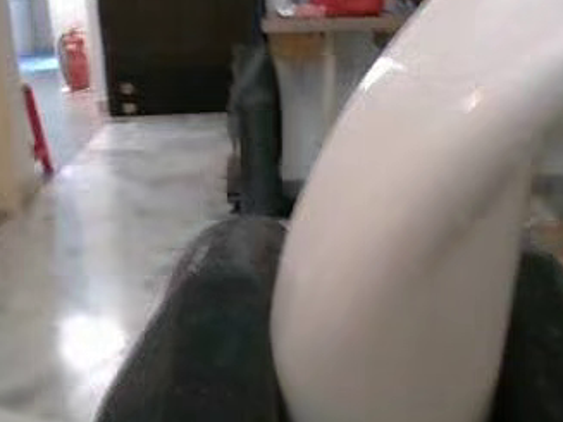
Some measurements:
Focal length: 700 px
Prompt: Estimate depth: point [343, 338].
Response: roughly 0.056 metres

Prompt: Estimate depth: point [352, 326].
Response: roughly 0.056 metres

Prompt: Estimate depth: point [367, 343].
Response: roughly 0.056 metres

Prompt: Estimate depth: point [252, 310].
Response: roughly 0.064 metres

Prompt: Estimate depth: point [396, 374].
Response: roughly 0.057 metres

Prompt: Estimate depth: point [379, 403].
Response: roughly 0.058 metres

